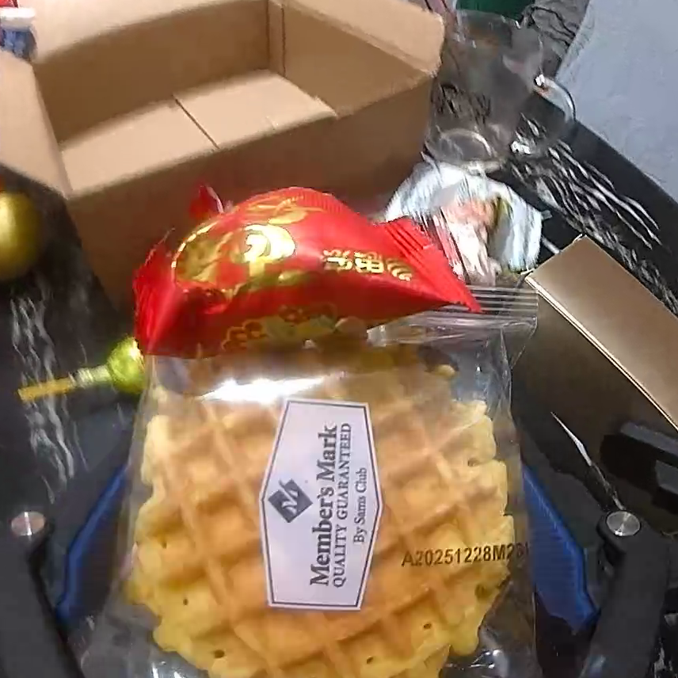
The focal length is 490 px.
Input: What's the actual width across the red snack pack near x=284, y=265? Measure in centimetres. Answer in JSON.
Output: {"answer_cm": 3.2}
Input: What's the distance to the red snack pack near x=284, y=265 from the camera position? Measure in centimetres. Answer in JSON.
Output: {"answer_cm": 8.8}
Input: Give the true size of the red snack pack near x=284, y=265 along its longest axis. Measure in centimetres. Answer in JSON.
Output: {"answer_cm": 6.5}
